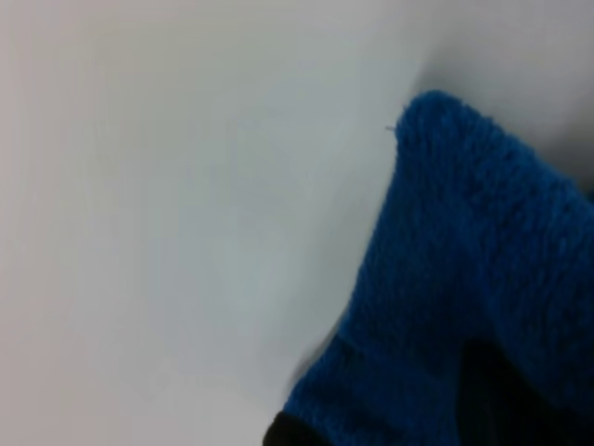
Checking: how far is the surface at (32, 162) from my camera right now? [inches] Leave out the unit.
6.2

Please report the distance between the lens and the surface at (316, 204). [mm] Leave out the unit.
137

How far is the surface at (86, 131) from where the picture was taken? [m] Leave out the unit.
0.151

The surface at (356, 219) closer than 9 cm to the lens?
no

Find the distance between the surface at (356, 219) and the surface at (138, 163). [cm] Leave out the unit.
5.9

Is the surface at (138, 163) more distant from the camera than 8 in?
no

